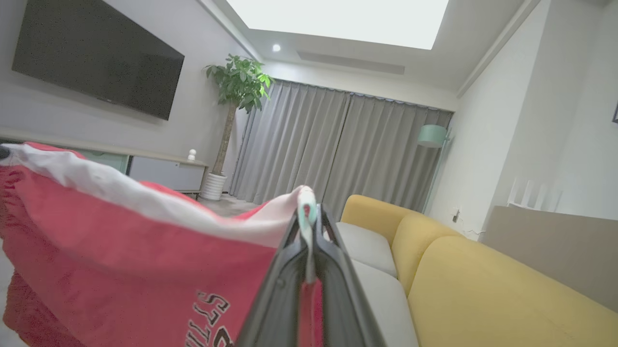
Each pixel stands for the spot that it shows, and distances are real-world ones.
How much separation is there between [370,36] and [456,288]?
8.634 feet

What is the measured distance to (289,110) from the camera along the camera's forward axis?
145.51 inches

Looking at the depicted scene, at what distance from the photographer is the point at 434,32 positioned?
7.015ft

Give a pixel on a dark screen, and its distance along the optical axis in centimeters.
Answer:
(96,58), 174.0 centimeters

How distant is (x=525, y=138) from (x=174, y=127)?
3.086 metres

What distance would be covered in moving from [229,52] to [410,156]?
2793 millimetres

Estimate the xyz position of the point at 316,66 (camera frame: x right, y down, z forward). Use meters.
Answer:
(0.100, -1.903, 3.553)

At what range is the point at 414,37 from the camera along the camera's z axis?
2.291 metres

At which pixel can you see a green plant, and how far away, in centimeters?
(239, 82), 299.3 centimeters

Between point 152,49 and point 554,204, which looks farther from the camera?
point 152,49

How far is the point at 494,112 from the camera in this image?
168.8 cm

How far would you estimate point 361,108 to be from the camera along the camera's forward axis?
3.416 meters

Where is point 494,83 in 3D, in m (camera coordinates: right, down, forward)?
(1.476, -0.876, 1.842)

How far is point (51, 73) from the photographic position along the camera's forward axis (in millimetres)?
1518

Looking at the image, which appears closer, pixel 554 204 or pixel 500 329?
pixel 500 329

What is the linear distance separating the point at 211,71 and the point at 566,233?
132.42 inches

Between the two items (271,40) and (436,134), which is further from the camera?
(271,40)

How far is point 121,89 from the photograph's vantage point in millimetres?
1978

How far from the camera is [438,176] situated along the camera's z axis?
2910 millimetres
